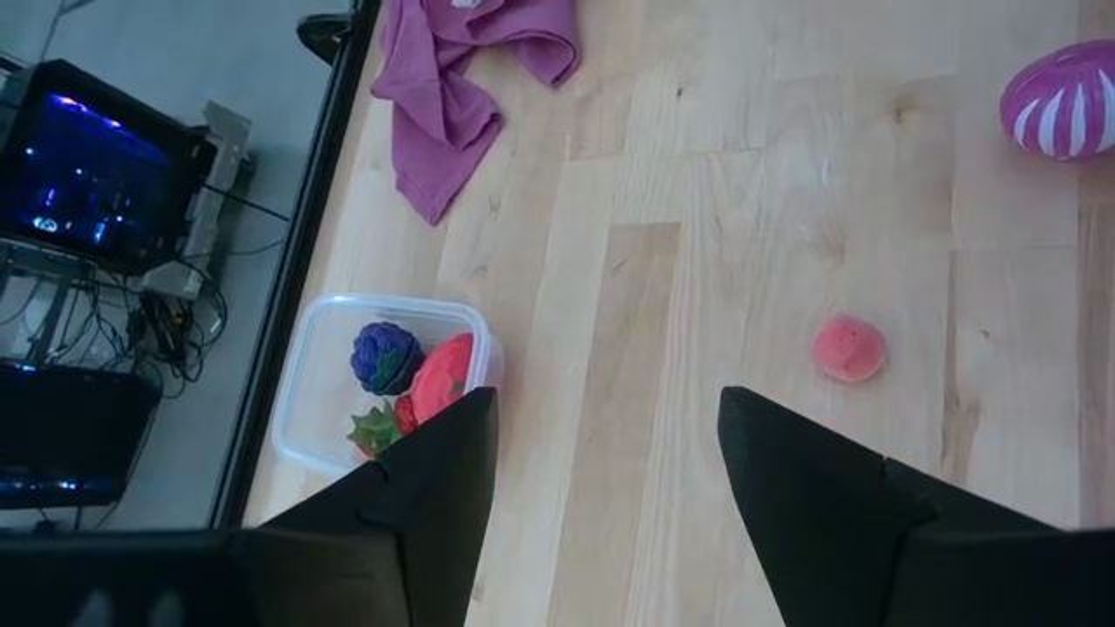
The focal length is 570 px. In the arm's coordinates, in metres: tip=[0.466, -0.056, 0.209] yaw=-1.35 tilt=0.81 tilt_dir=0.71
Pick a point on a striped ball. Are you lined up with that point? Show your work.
Striped ball: at (1058, 96)
Spot straight below the gripper: (768, 478)
Error right in the picture: about 0.138 m
Error up in the picture: about 0.142 m
Picture right, in the arm's axes = (cos(yaw), sin(yaw)) = (cos(-1.35), sin(-1.35)) = (0.219, -0.976)
Picture up, in the arm's axes = (-sin(yaw), cos(yaw)) = (0.976, 0.219)
Move = error right * picture right + error up * picture up = 0.138 * (0.219, -0.976) + 0.142 * (0.976, 0.219) = (0.169, -0.104) m
Goal = tip + move = (0.466, -0.056) + (0.169, -0.104) = (0.635, -0.160) m
Length of the move = sqrt(0.169^2 + (-0.104)^2) = 0.198 m
Lined up (within 0.02 m)? 0.198 >= 0.02, so no
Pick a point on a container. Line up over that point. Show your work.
Container: at (319, 401)
Spot straight below the gripper: (768, 478)
Error right in the picture: about -0.309 m
Error up in the picture: about 0.064 m
Picture right, in the arm's axes = (cos(yaw), sin(yaw)) = (cos(-1.35), sin(-1.35)) = (0.219, -0.976)
Picture up, in the arm's axes = (-sin(yaw), cos(yaw)) = (0.976, 0.219)
Move = error right * picture right + error up * picture up = -0.309 * (0.219, -0.976) + 0.064 * (0.976, 0.219) = (-0.005, 0.316) m
Goal = tip + move = (0.466, -0.056) + (-0.005, 0.316) = (0.461, 0.260) m
Length of the move = sqrt((-0.005)^2 + 0.316^2) = 0.316 m
Lined up before the move (within 0.02 m)? 0.316 >= 0.02, so no
